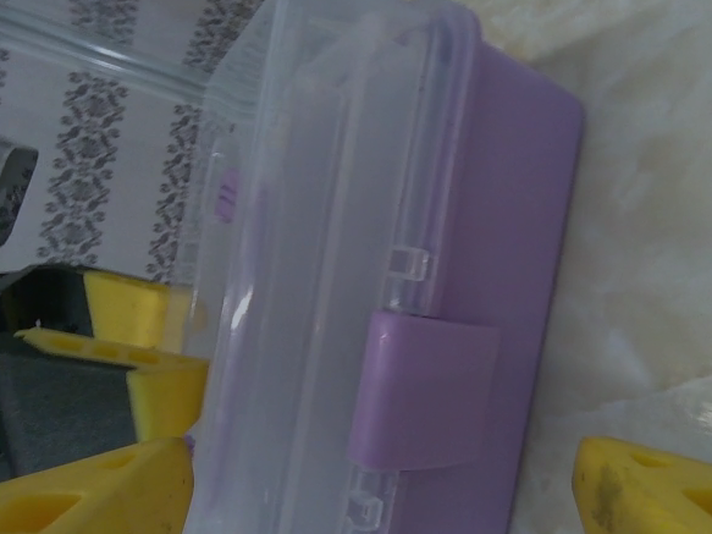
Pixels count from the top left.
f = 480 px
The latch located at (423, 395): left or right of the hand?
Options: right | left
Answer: right
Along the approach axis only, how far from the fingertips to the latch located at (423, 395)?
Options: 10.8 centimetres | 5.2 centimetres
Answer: 5.2 centimetres
